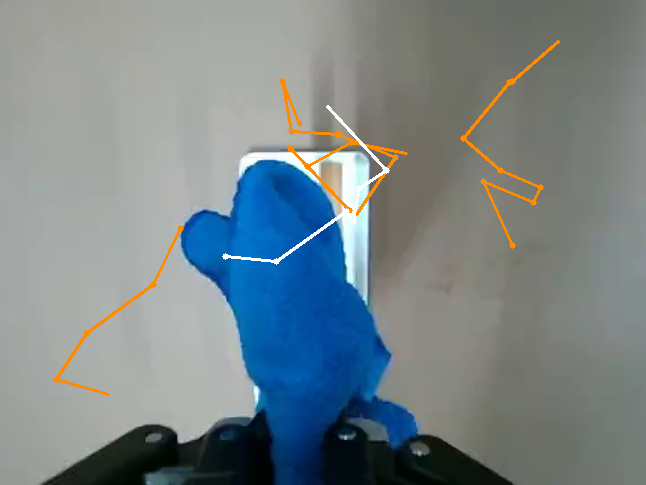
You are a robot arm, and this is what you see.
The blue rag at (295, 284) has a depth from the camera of 4.4 inches.
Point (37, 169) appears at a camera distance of 15.6 inches.
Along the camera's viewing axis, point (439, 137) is 14.4 inches out.
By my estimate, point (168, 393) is 17.5 inches from the camera.
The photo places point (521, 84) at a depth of 13.8 inches.
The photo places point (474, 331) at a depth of 16.0 inches.
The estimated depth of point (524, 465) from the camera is 17.3 inches.
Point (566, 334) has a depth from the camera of 15.8 inches.
